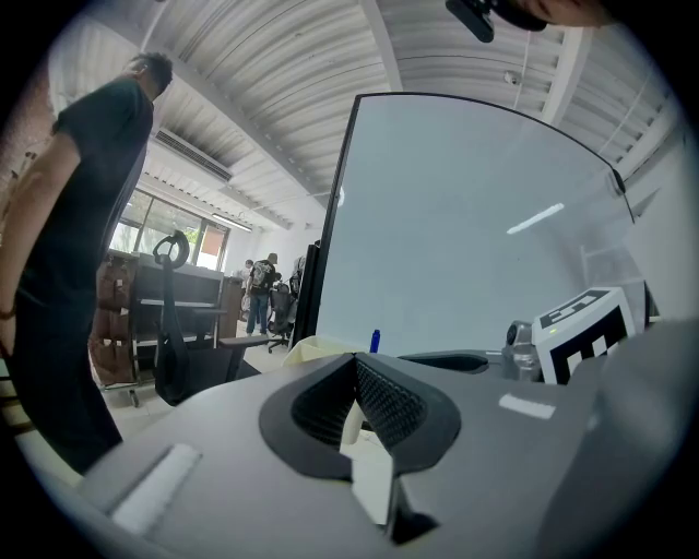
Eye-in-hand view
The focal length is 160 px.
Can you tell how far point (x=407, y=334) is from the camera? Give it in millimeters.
Point (x=407, y=334) sits about 250 mm away.

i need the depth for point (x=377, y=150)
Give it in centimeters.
It's about 32.2 cm away.

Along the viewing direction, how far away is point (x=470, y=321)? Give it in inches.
The depth is 9.0 in.

